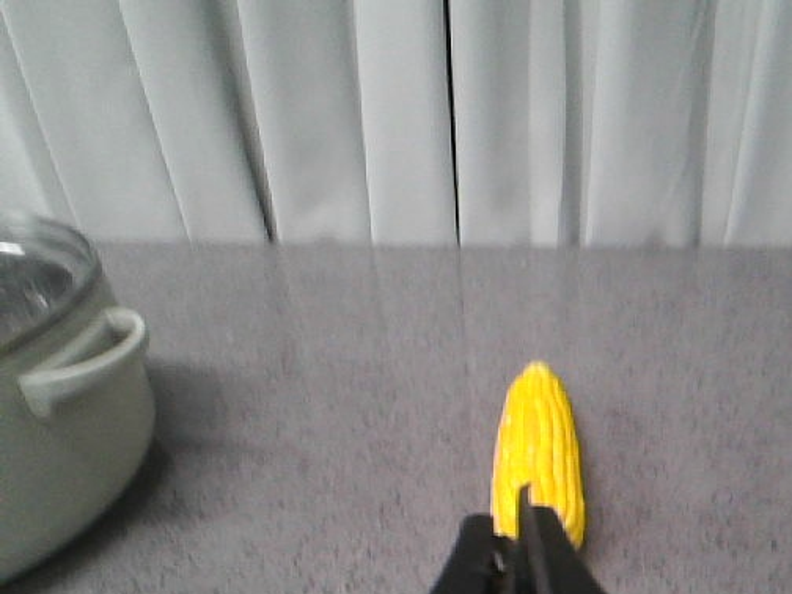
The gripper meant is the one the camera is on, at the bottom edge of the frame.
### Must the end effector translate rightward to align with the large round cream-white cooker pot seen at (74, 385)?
no

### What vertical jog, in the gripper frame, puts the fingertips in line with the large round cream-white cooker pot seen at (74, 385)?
7.4 cm down

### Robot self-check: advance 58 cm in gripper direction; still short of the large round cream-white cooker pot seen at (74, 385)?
no

